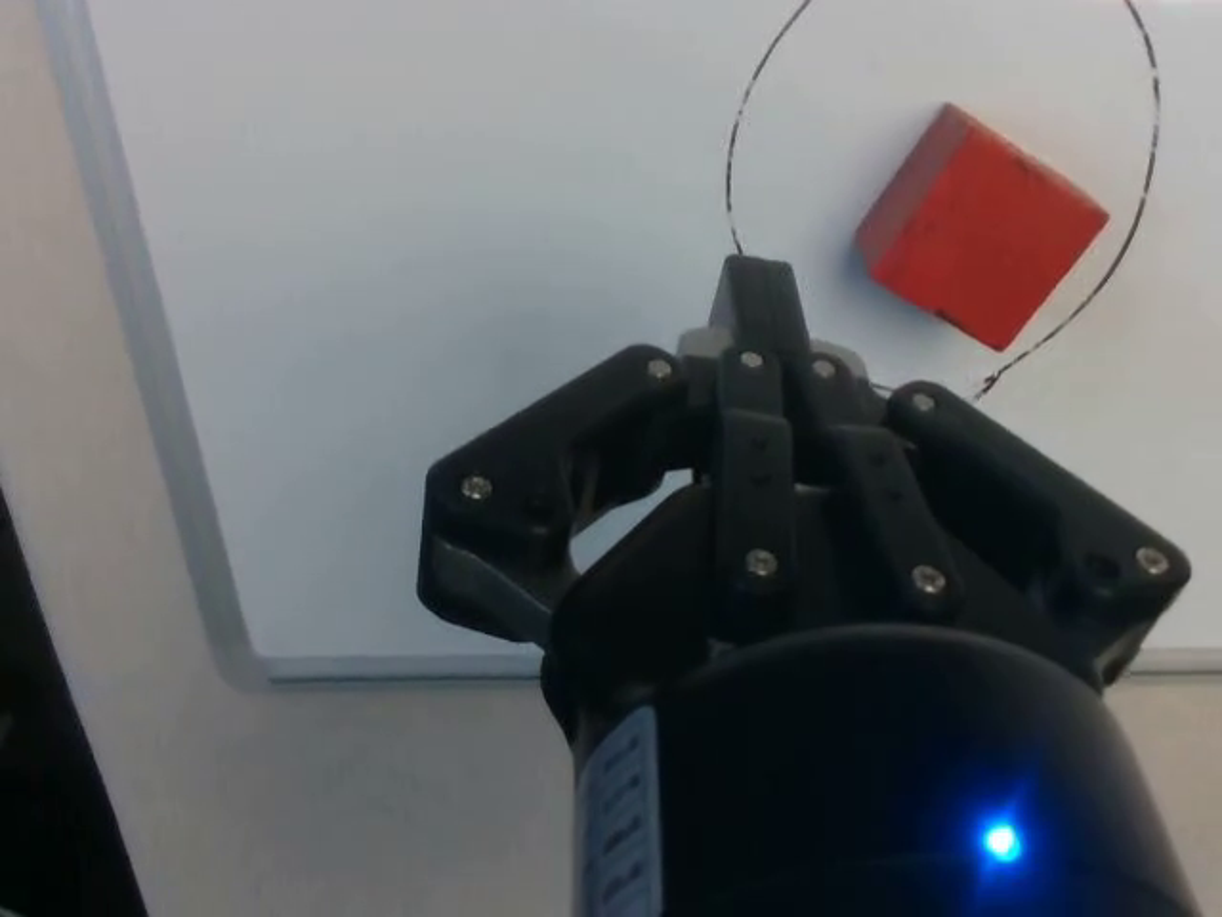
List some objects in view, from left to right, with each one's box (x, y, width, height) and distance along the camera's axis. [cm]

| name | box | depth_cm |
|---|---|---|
| whiteboard | [42, 0, 1180, 678] | 40.9 |
| red cube | [857, 105, 250, 247] | 33.8 |

